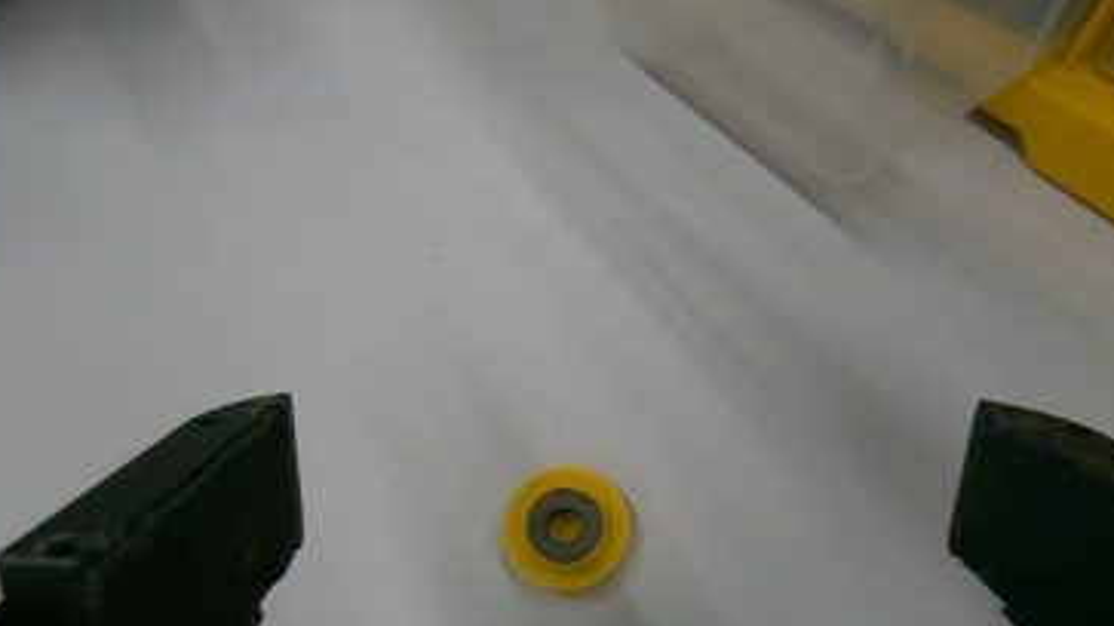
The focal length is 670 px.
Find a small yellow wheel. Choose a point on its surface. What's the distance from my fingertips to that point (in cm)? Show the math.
Where the fingertips would meet: at (610, 403), depth ~ 11.2 cm
Small yellow wheel: at (569, 517), depth ~ 16.3 cm
Forward = object depth - fingertip depth = 16.3 - 11.2 = 5.1 cm
Right of the fingertips ~ -0.6 cm
Down from the fingertips ~ 3.1 cm
Total distance = sqrt(forward**2 + right**2 + down**2) = sqrt(5.1**2 + (-0.6)**2 + 3.1**2) = 6.0 cm
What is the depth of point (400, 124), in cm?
24.3
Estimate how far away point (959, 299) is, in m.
0.185
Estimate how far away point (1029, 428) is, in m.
0.076
